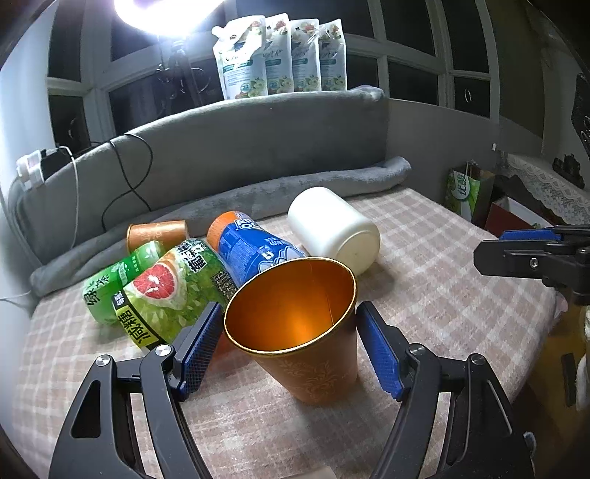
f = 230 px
Q1. Give an estimate of the distance between pixel 272,160 and pixel 282,135. I need it in cm. No need to be exact. Say it as you would aloud.
A1. five centimetres

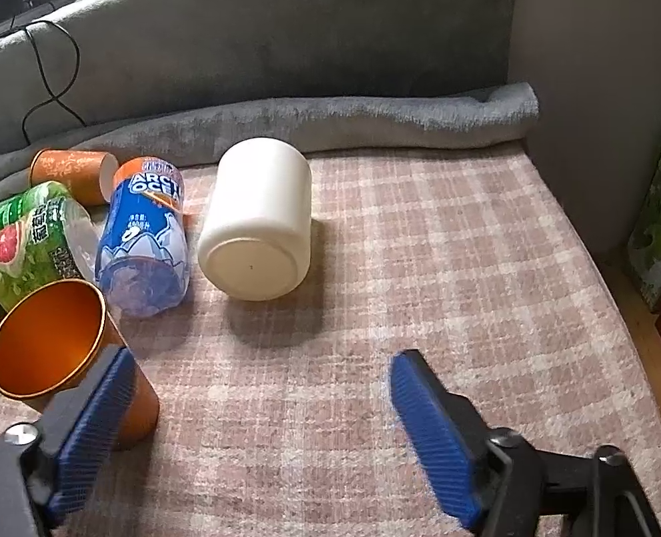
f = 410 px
Q2. Give an estimate of the distance between pixel 483,437 and pixel 89,273. I need it in cm. No need to be exact. Say it as you would aloud.
A2. twenty-five centimetres

